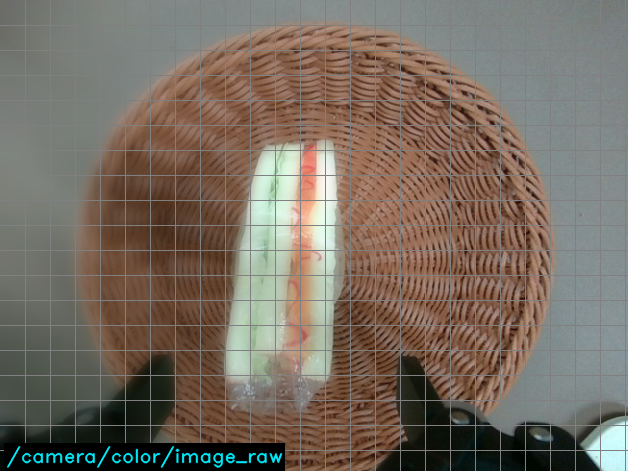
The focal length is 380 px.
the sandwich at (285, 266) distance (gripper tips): 1.9 in.
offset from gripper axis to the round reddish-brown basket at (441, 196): Right 4.0 in, then up 2.6 in.
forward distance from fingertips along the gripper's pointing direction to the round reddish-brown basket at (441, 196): 4.6 in.
